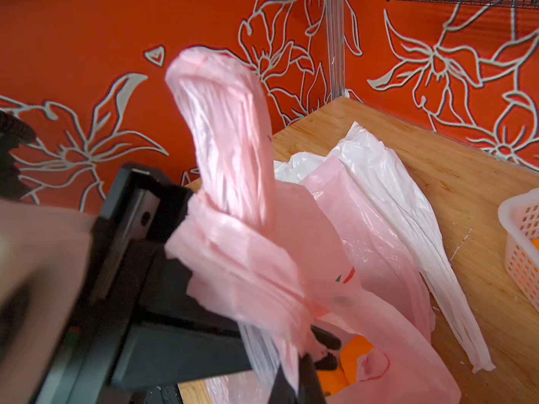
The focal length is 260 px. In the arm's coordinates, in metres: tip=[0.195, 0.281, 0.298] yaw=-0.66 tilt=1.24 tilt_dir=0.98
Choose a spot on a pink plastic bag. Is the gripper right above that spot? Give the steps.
Pink plastic bag: pixel (263, 216)
Spot straight below the gripper: (298, 369)
Error right in the image ≈ -0.005 m
Error up in the image ≈ 0.034 m
Image right, in the arm's axes = (cos(yaw), sin(yaw)) = (cos(-0.66), sin(-0.66)) = (0.790, -0.613)
Image up, in the arm's axes = (-sin(yaw), cos(yaw)) = (0.613, 0.790)
Move = error right * image right + error up * image up = -0.005 * (0.790, -0.613) + 0.034 * (0.613, 0.790) = (0.017, 0.030) m
Goal = tip + move = (0.195, 0.281) + (0.017, 0.030) = (0.212, 0.311) m
Length of the move = sqrt(0.017^2 + 0.030^2) = 0.034 m
Lined up (within 0.02 m)? 0.034 >= 0.02, so no
